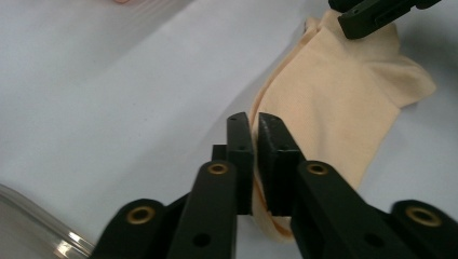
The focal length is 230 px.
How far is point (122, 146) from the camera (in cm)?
12.2
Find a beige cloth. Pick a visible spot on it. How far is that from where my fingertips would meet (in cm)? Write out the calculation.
Where the fingertips would meet: pixel (250, 142), depth ≈ 11.2 cm
Beige cloth: pixel (337, 89), depth ≈ 16.2 cm
Forward = object depth - fingertip depth = 16.2 - 11.2 = 5.0 cm
Right of the fingertips ≈ 6.6 cm
Down from the fingertips ≈ -3.4 cm
Distance = sqrt(forward^2 + right^2 + down^2) = sqrt(5.0^2 + 6.6^2 + (-3.4)^2) = 9.0 cm
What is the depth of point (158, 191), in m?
0.117
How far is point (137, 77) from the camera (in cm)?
14.0
